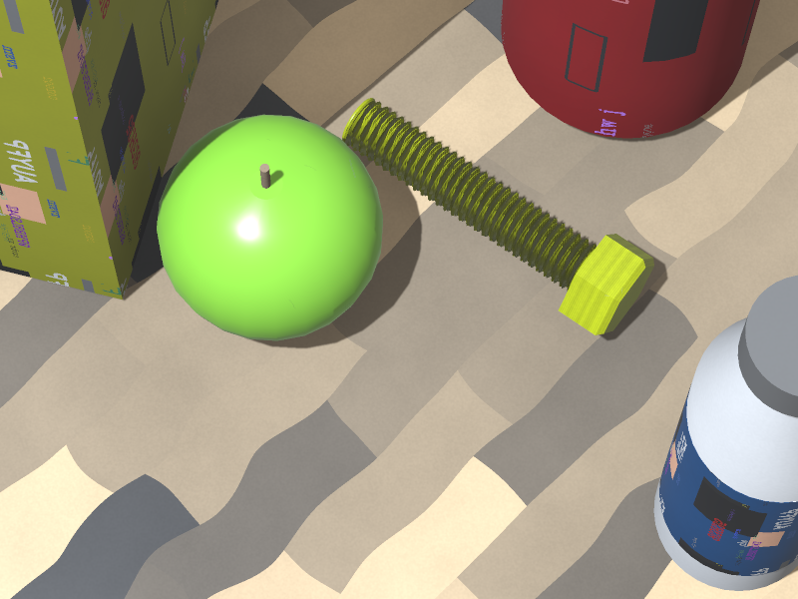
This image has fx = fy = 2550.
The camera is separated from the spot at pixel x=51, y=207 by 66.8 centimeters.
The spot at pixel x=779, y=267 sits 72.5 centimeters from the camera.
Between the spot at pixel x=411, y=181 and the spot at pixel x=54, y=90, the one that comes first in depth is the spot at pixel x=54, y=90.
